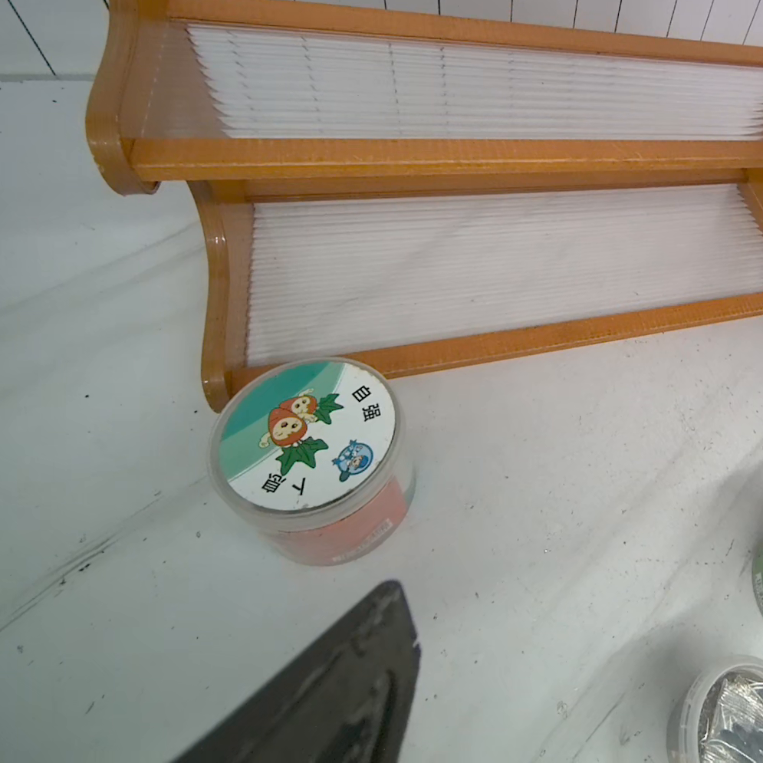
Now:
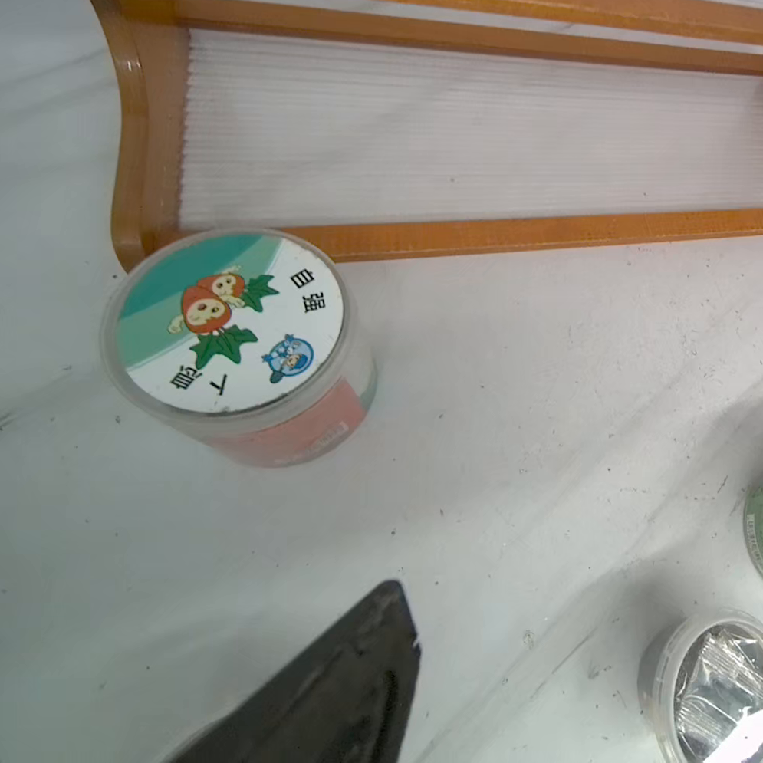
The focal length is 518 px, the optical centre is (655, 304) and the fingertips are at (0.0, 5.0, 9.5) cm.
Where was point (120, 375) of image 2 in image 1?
[223, 485]
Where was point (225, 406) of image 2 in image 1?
[304, 504]
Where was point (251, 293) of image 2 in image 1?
[322, 409]
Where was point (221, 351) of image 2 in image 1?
[300, 459]
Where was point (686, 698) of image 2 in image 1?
[710, 743]
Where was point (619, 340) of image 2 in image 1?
[624, 423]
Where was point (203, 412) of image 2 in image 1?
[287, 510]
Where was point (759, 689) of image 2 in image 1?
out of view
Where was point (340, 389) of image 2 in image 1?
[390, 486]
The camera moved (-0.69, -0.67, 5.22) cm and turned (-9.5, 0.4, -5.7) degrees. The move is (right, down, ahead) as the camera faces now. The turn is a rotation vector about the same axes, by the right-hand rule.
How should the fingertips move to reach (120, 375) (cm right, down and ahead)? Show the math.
In image 1: (223, 485)
Lens distortion: small
Without the rotation = (223, 485) rotated by (9.5, -0.4, 5.7) degrees = (221, 352)
Shift in x = 221 - 120 = 101 px
Pixels from centre = 221 - 655 = -434 px
Depth = (focal length · move right - pixels from centre · move ahead) / shift = (518 · (-0.69) - (-434) · 5.22) / 101 = (-357.42 - (-2265.48)) / 101 = 1908.06 / 101 = 18.9 cm
Right of the camera ≈ -19.6 cm
Down from the camera ≈ 2.4 cm
Offset = (right, down, depth) - fingertips = (-19.6, 2.4, 18.9) - (0.0, 5.0, 9.5) = (-19.6, -2.6, 9.4) cm
Between the fingers? no
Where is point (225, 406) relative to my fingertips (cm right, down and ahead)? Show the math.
In image 1: (304, 504)
Lens distortion: small
Without the rotation = (304, 504) rotated by (9.5, -0.4, 5.7) degrees = (301, 377)
Shift in x = 301 - 225 = 76 px
Pixels from centre = 301 - 655 = -354 px
Depth = (focal length · move right - pixels from centre · move ahead) / shift = (518 · (-0.69) - (-354) · 5.22) / 76 = (-357.42 - (-1847.88)) / 76 = 1490.46 / 76 = 19.6 cm
Right of the camera ≈ -16.4 cm
Down from the camera ≈ 3.6 cm
Offset = (right, down, depth) - fingertips = (-16.4, 3.6, 19.6) - (0.0, 5.0, 9.5) = (-16.4, -1.4, 10.1) cm
Between the fingers? no
